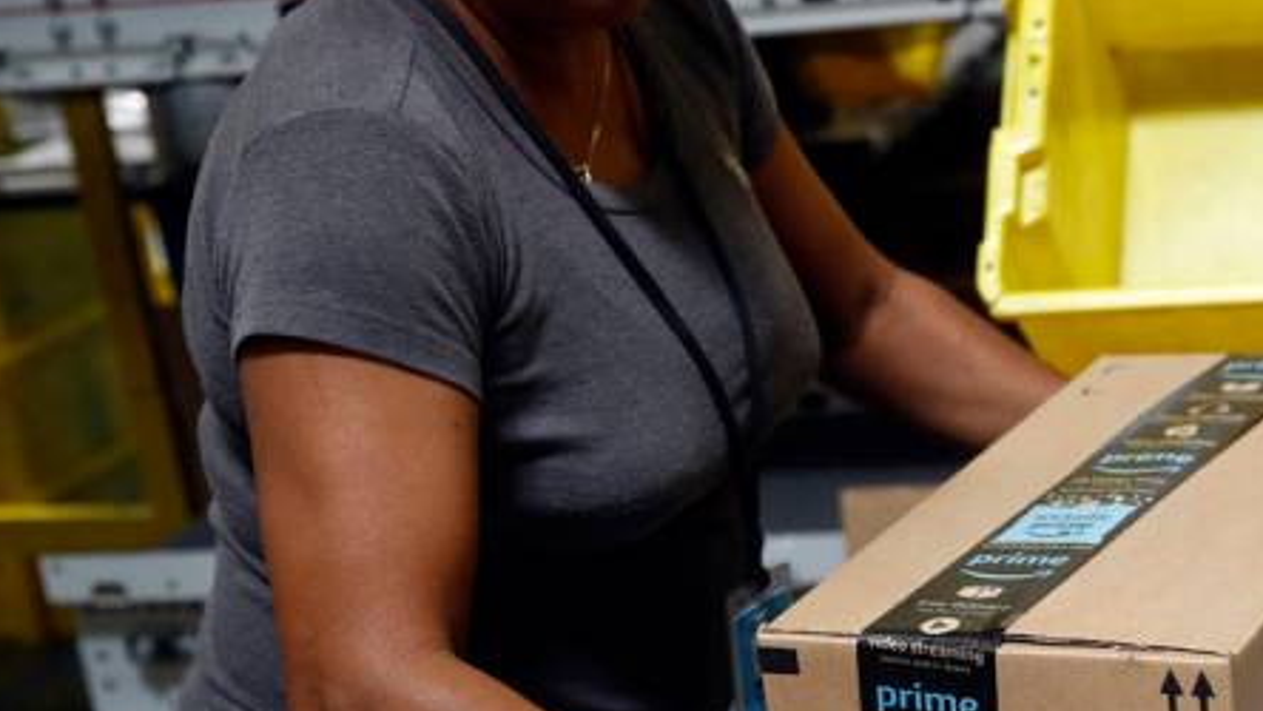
* **nearer item, the cardboard box near (1173, 675) vs the gold necklace near (598, 115):** the cardboard box
